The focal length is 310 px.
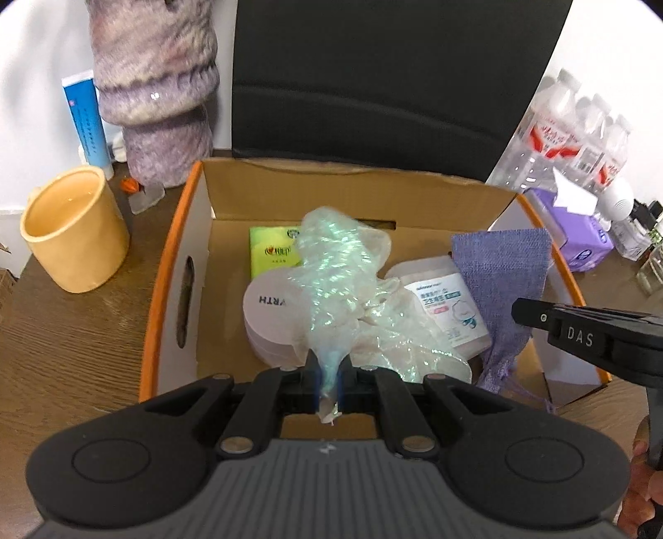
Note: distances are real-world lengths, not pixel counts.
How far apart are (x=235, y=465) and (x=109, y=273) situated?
0.257 m

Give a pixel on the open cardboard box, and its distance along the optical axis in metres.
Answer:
[166, 265], 0.167 metres

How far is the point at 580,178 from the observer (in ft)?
1.047

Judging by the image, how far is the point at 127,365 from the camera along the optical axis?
195 mm

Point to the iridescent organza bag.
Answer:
(340, 286)

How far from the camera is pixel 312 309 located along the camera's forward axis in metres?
0.150

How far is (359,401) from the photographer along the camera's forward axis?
96mm

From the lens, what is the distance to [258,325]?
0.585ft

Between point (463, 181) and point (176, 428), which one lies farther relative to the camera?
point (463, 181)

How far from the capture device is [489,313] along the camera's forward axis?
0.701 feet

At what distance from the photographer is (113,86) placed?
18.2 cm

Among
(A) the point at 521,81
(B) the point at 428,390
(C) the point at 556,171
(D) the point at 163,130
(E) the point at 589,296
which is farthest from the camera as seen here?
(E) the point at 589,296

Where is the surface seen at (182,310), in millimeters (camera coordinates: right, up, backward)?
(-96, -21, -188)

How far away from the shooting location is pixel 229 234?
0.899ft

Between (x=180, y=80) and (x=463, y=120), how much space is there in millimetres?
253

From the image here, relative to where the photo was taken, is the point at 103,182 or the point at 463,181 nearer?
the point at 103,182

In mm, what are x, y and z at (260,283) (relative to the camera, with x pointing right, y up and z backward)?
(-43, -3, -193)

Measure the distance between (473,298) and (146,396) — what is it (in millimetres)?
229

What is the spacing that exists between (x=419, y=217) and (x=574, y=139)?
0.271 metres
